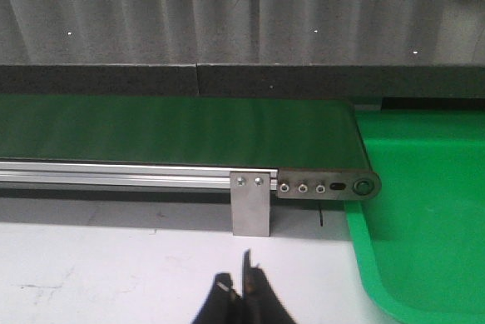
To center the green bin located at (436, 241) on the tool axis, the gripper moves 0.170 metres to the right and 0.095 metres down.
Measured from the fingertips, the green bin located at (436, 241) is 0.293 metres away.
